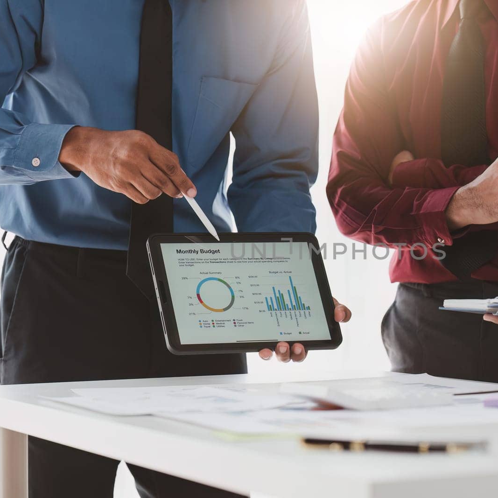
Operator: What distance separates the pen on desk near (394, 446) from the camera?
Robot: 0.853 meters.
